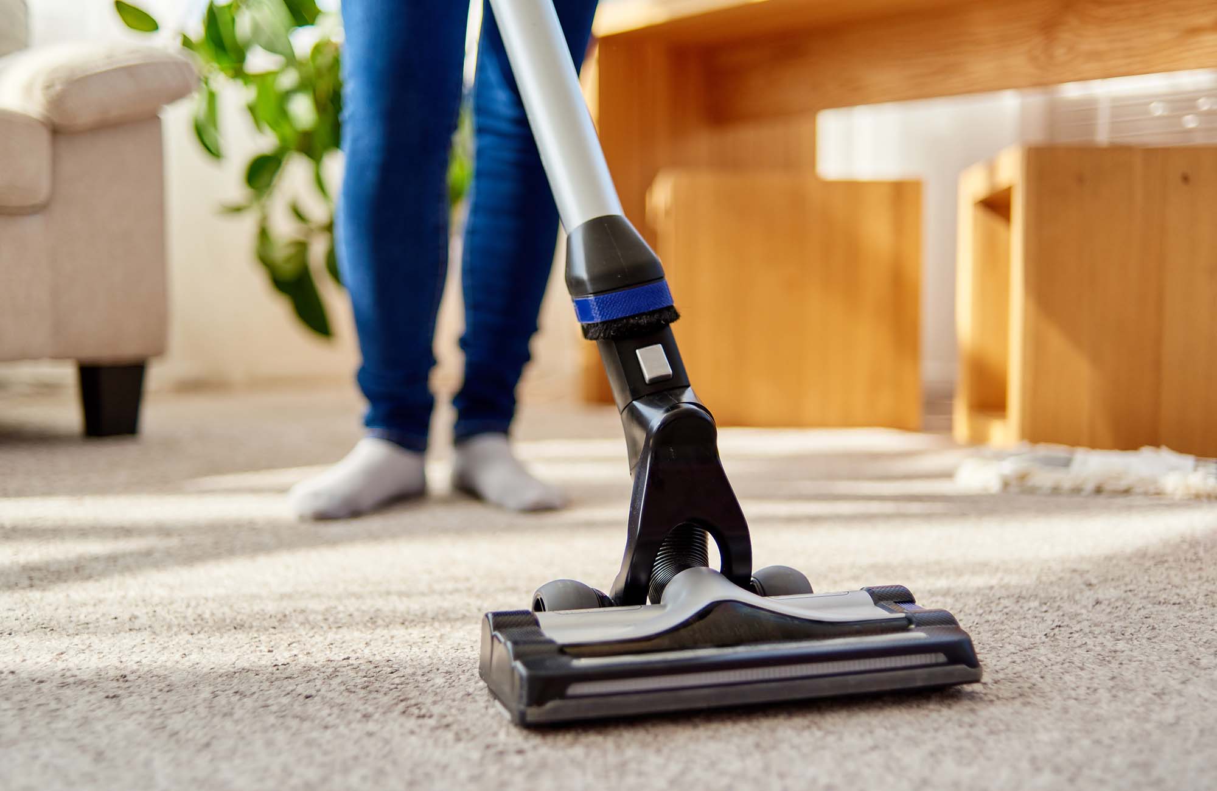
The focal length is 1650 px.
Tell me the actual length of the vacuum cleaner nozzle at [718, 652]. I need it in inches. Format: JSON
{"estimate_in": 10.3}

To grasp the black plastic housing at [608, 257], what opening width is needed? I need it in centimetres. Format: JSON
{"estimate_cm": 5.2}

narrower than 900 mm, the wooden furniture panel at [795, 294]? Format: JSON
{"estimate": true}

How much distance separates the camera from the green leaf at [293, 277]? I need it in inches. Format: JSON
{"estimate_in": 84.1}

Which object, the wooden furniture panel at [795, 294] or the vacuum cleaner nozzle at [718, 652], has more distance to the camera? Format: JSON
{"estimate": "wooden furniture panel"}

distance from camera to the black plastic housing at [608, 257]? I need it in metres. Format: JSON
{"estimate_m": 0.938}

